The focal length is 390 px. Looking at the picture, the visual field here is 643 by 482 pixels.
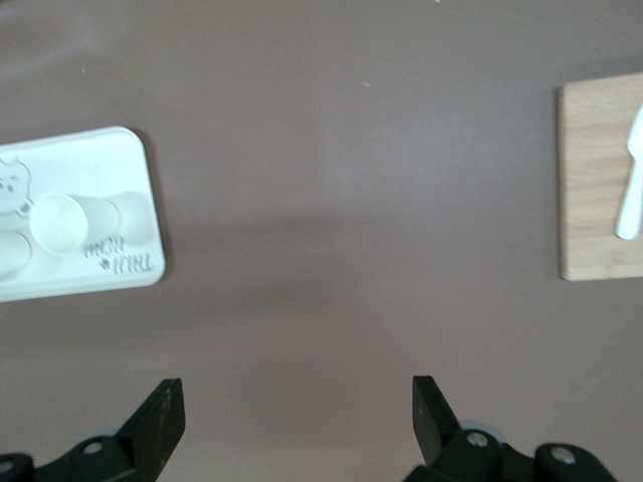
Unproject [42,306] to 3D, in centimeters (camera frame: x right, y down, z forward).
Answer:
(-42.8, 9.8, 58.6)

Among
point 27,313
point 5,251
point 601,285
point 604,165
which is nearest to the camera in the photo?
point 604,165

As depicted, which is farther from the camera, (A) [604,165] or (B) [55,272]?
(B) [55,272]

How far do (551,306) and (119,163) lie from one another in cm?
61.1

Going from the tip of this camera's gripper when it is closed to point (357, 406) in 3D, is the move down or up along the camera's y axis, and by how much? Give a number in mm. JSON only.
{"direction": "down", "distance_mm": 173}

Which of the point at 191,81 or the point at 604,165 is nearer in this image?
the point at 604,165

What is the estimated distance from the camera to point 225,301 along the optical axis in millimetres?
550

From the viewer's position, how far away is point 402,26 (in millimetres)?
472

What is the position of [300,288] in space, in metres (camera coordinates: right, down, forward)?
(-0.032, 0.063, 0.535)

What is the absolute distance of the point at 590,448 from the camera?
1.710 feet

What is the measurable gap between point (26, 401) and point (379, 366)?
1.836ft

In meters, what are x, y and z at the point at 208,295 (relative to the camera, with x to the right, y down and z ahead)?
(-0.164, 0.076, 0.552)

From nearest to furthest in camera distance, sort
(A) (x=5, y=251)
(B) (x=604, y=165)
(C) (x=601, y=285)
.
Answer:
(B) (x=604, y=165) < (C) (x=601, y=285) < (A) (x=5, y=251)

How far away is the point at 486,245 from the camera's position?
49.9cm

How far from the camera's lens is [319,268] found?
0.528 m

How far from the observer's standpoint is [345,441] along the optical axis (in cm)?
56.0

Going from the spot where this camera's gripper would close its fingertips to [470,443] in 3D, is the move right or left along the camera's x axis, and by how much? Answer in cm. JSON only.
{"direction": "right", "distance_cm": 5.0}

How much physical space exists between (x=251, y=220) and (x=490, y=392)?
401 millimetres

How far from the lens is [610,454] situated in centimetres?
51.9

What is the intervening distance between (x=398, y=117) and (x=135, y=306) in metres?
0.455

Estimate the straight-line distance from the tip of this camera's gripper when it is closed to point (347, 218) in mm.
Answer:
364

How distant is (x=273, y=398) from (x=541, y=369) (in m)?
0.370

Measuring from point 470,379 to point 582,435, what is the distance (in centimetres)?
16.7

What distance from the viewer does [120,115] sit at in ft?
1.735

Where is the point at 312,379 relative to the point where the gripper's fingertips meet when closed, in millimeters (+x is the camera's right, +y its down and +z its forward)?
(-5, 134, 388)

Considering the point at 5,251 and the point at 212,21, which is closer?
the point at 212,21

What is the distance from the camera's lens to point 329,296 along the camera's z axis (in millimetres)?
532
